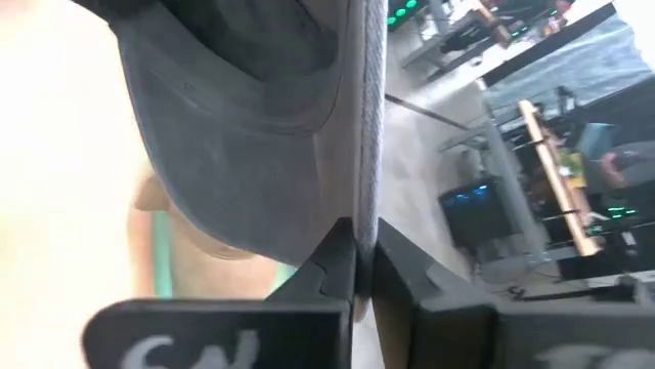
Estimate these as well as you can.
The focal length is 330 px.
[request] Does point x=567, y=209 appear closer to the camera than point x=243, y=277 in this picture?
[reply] No.
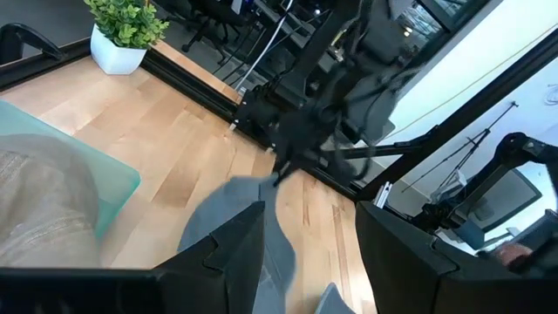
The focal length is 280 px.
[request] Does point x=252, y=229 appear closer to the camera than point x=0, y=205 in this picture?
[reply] Yes.
